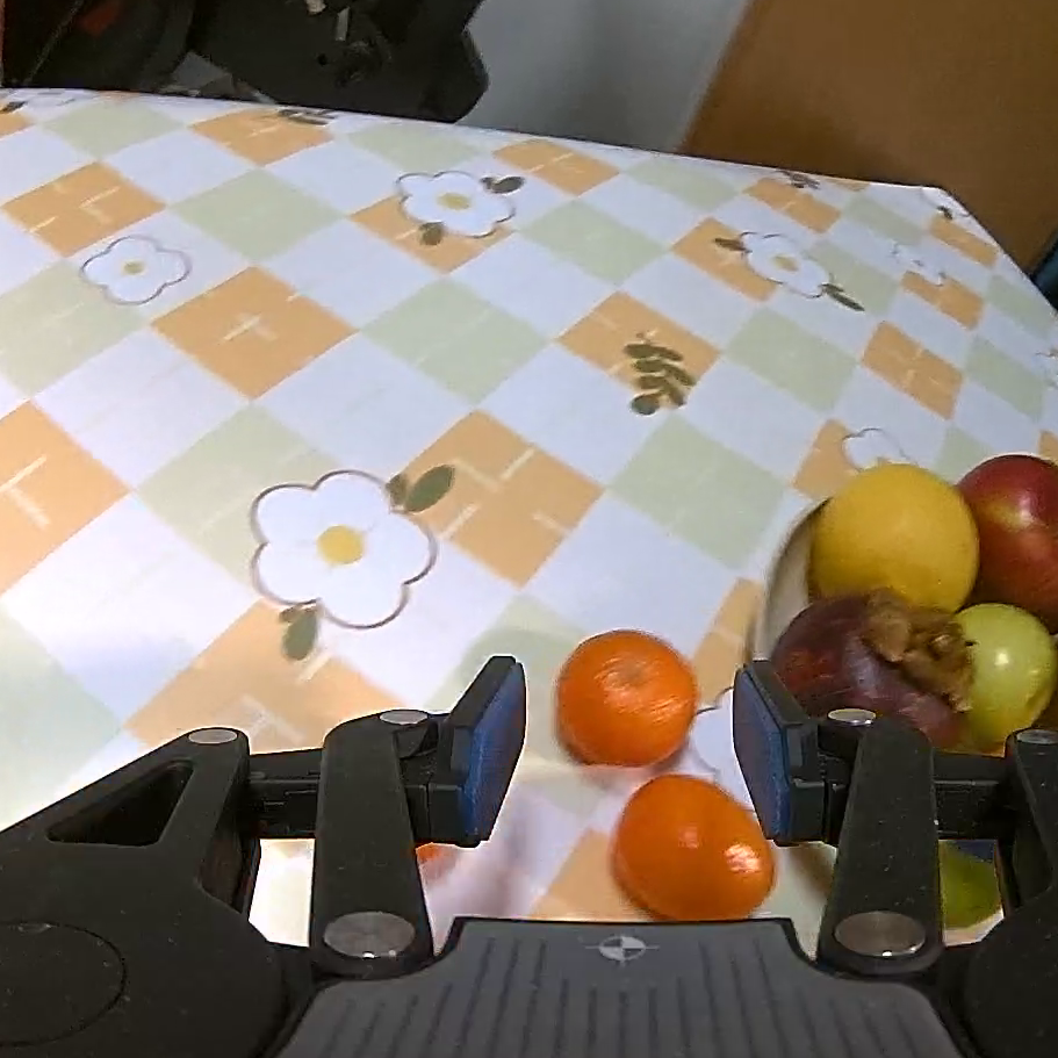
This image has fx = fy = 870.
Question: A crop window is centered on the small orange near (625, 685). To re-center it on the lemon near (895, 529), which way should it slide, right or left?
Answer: right

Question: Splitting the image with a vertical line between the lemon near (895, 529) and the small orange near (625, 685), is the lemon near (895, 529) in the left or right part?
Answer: right

